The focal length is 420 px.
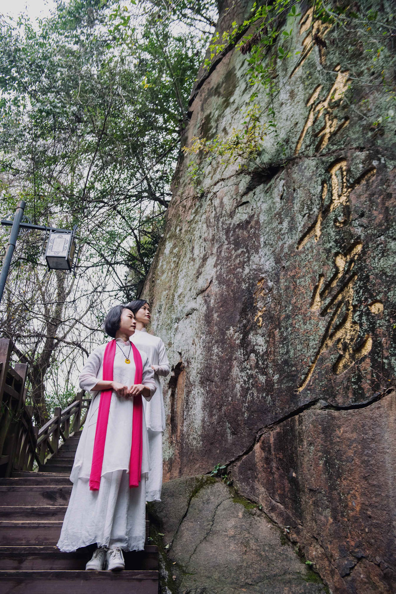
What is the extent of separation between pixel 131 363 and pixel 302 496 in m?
1.54

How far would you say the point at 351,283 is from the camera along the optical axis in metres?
3.31

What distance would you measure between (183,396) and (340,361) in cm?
202

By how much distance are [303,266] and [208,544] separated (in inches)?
91.0

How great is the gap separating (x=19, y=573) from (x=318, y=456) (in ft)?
6.52

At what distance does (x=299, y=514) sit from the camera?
3014mm

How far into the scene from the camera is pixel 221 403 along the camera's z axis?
407 cm

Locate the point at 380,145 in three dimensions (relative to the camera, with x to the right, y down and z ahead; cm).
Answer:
(155, -129, 361)

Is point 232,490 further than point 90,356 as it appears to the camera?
Yes

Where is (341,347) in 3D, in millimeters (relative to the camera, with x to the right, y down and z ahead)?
(1079, 378, 3189)

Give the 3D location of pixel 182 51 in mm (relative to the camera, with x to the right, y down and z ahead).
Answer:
(-310, -5046, 8695)

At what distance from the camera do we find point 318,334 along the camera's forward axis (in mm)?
3365

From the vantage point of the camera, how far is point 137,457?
266 cm

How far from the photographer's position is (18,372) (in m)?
5.23

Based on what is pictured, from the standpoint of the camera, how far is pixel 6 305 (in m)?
7.34

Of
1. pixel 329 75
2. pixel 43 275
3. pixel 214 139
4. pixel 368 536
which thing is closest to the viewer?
pixel 368 536

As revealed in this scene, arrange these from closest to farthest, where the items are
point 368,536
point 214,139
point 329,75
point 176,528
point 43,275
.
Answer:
1. point 368,536
2. point 176,528
3. point 329,75
4. point 214,139
5. point 43,275

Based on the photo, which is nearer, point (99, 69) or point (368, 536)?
point (368, 536)

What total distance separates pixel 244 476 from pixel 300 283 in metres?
1.70

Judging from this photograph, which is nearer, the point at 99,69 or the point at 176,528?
the point at 176,528

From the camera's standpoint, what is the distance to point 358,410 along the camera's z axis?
2873 mm

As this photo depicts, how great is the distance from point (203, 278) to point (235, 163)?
1447 mm

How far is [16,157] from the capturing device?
29.0 ft
